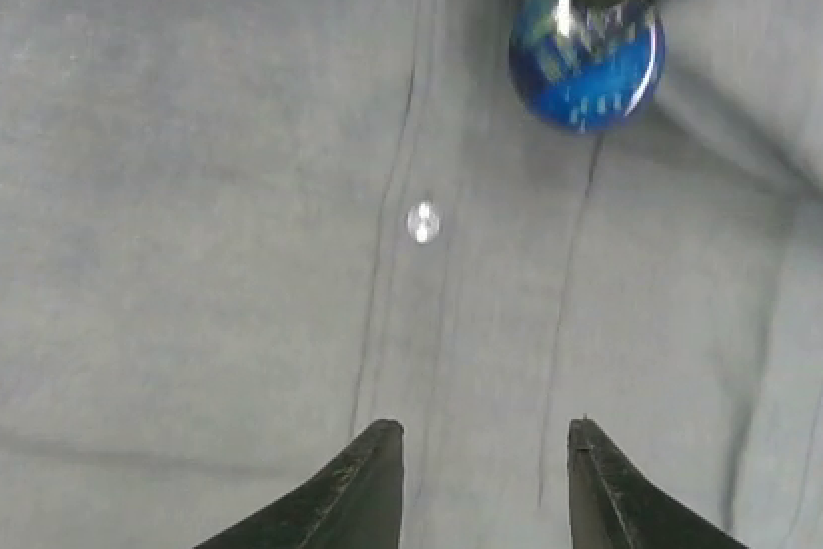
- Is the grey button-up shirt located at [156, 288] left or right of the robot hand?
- left
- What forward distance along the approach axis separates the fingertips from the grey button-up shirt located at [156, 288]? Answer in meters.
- 0.084 meters
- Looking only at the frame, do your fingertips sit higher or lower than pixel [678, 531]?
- higher
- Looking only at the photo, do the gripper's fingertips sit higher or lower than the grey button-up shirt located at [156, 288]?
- lower
